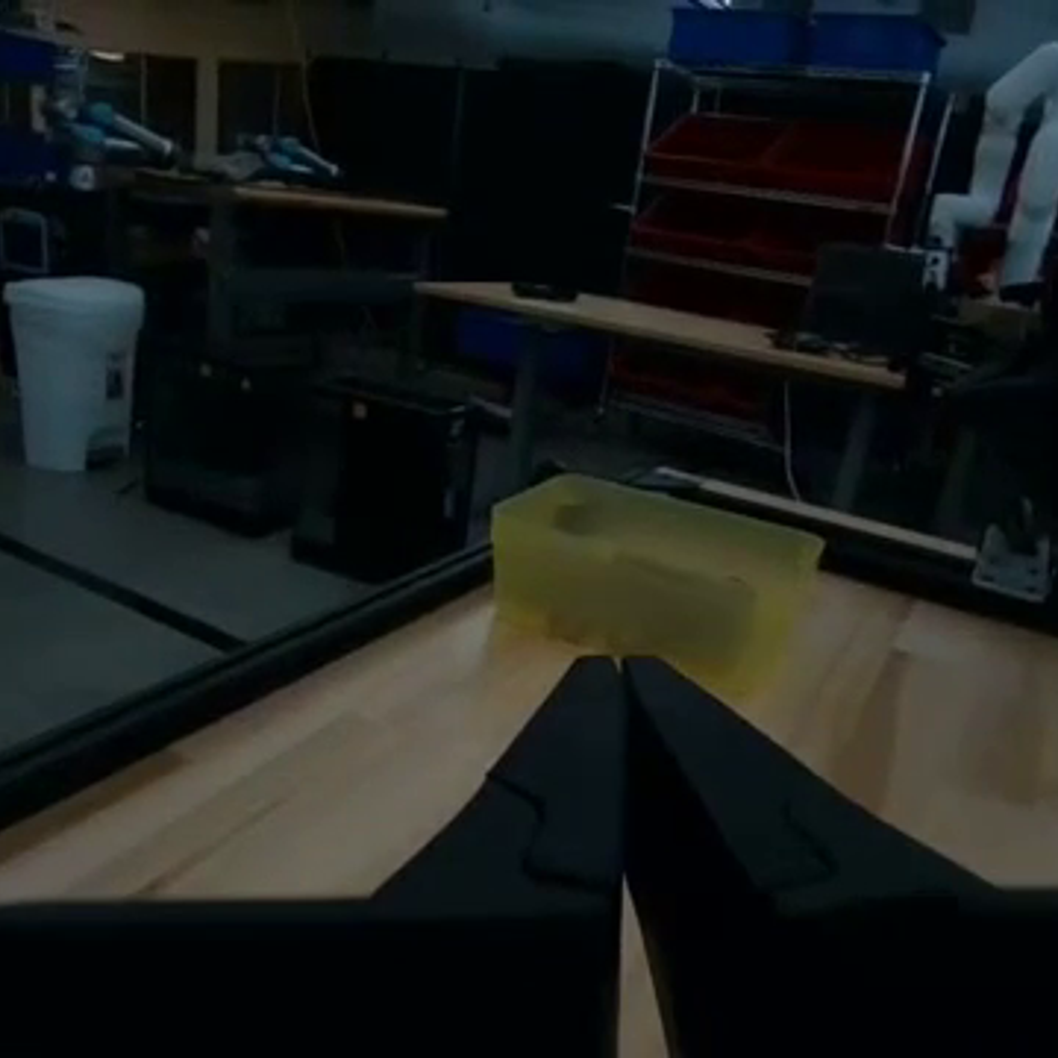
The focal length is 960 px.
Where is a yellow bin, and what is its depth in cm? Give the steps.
Position in the image: (636, 571)
Edge pixels: (492, 539), (794, 619)
Apparent size = √((794 − 492)² + (619 − 539)²) = 312 px
True size ≈ 17.7 cm
Depth = focal length × true size / apparent size = 960 × 17.7 / 312 = 54.5 cm
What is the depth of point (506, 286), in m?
3.391
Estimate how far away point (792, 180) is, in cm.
366.3
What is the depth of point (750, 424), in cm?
354.4
